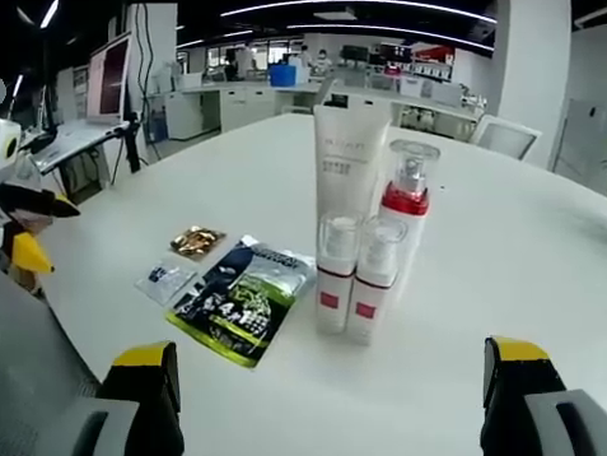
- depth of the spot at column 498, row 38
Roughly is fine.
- Roughly 165 centimeters.
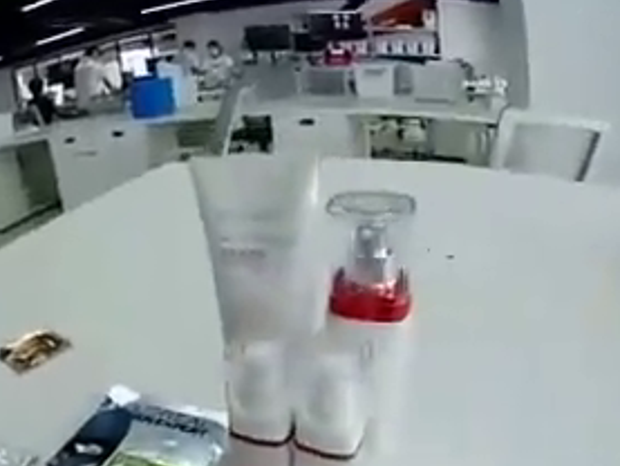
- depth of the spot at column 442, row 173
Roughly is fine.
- Roughly 103 centimeters.
